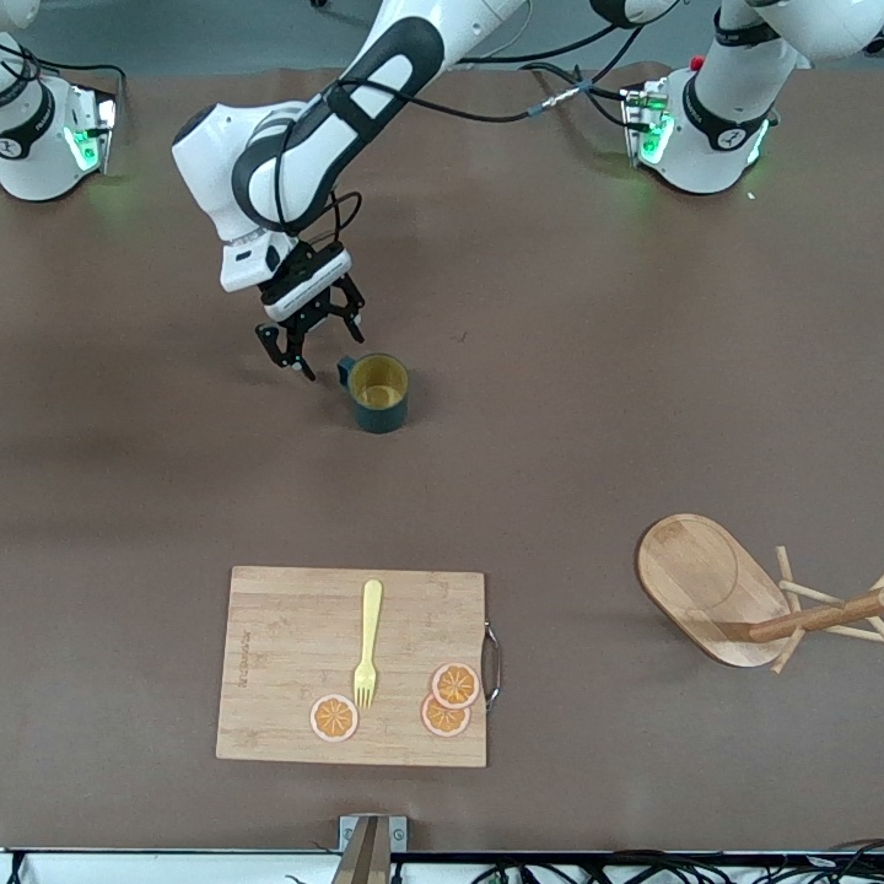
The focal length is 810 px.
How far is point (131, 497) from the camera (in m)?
1.121
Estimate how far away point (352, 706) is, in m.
0.996
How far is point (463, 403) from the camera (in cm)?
115.8
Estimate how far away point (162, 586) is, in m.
1.076
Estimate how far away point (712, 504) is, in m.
1.097
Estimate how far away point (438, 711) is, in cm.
99.1
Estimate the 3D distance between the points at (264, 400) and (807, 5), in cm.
81.0
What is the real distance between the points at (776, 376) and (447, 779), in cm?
72.9
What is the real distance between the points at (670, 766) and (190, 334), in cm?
87.0
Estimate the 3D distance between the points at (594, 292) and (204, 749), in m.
0.843
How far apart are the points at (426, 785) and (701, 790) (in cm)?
33.0
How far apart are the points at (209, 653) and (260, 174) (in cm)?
59.6
